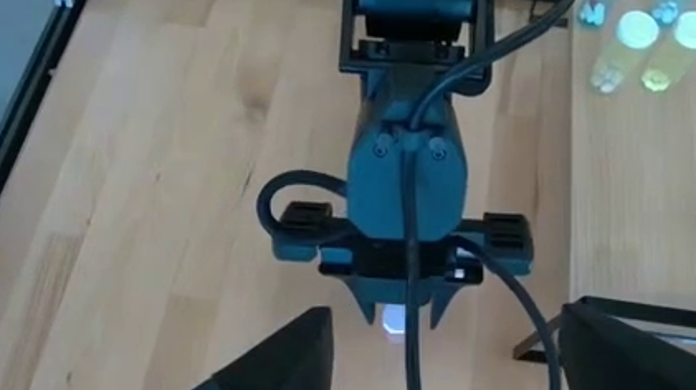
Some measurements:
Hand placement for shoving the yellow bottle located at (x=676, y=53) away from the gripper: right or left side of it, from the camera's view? left
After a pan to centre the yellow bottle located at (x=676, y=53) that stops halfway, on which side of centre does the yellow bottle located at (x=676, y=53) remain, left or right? right
